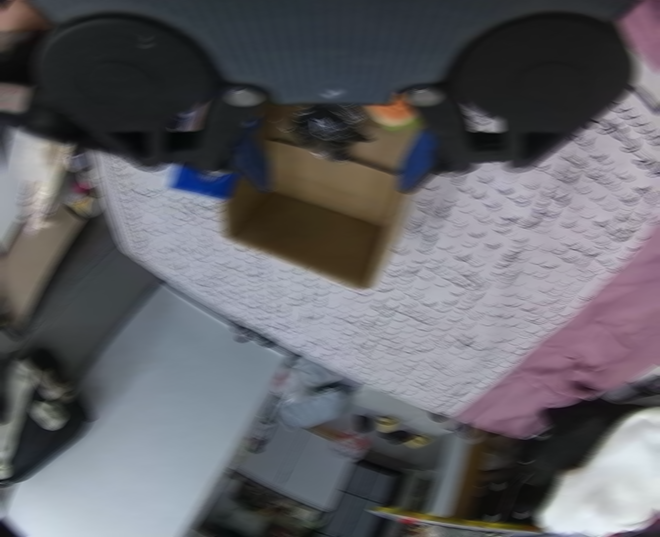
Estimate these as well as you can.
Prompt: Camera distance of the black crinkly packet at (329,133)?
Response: 24.5 centimetres from the camera.

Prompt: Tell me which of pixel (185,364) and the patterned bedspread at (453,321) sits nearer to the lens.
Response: Pretty sure it's the patterned bedspread at (453,321).

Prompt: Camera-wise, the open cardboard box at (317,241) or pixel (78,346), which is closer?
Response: It looks like the open cardboard box at (317,241) is nearer.

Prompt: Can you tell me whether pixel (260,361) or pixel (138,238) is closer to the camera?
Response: Pixel (138,238), by the look of it.

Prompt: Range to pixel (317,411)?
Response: Close to 156.3 centimetres.

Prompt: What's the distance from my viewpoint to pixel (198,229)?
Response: Estimated at 49.7 centimetres.

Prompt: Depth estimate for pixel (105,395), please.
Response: It's 112.4 centimetres away.

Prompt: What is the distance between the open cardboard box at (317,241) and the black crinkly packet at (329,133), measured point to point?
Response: Around 10.6 centimetres, point to point.

